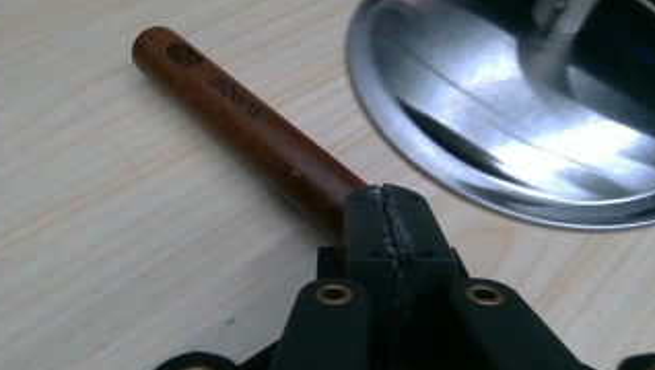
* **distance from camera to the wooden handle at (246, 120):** 0.125 meters
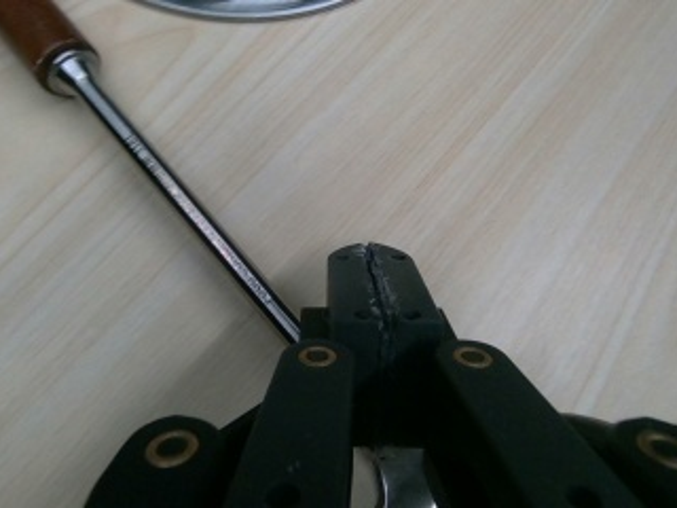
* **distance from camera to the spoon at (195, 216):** 0.119 meters
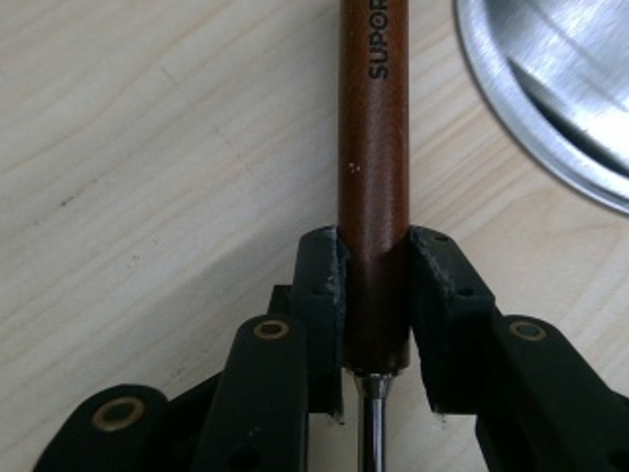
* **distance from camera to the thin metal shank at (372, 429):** 0.085 meters
